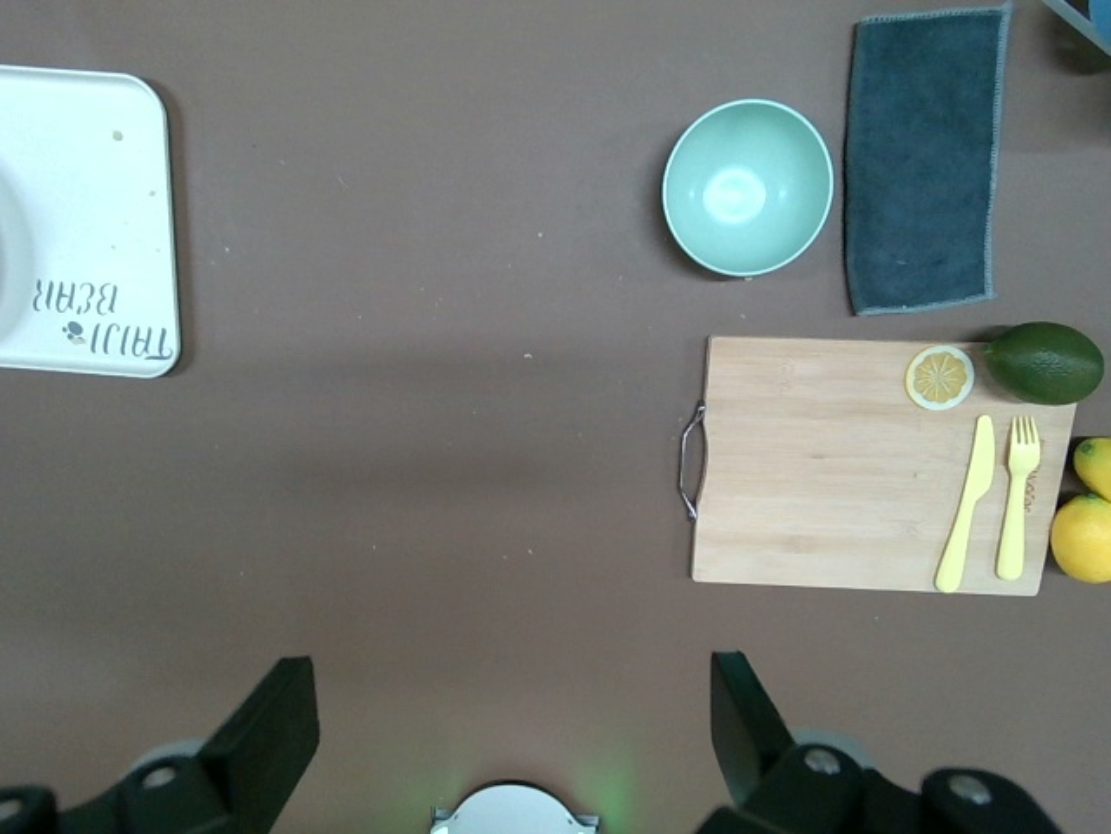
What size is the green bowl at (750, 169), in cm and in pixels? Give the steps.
True size ~ 13.6 cm
Edges: (748, 99), (748, 275)
Apparent size = 275 - 99 = 176 px
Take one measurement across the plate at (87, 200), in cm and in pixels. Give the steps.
True size ~ 26.7 cm
Edges: (90, 72), (90, 372)
Apparent size = 372 - 72 = 300 px
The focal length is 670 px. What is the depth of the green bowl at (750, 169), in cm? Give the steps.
Distance = focal length * true size / apparent size = 670 * 13.6 / 176 = 51.8 cm
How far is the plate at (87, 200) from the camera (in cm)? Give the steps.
Distance = focal length * true size / apparent size = 670 * 26.7 / 300 = 59.6 cm
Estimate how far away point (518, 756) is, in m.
0.72
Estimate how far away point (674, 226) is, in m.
0.55
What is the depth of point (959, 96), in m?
0.55
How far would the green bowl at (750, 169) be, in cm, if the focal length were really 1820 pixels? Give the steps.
Distance = focal length * true size / apparent size = 1820 * 13.6 / 176 = 140.6 cm
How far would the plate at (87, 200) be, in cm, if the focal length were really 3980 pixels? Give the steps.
Distance = focal length * true size / apparent size = 3980 * 26.7 / 300 = 354.2 cm
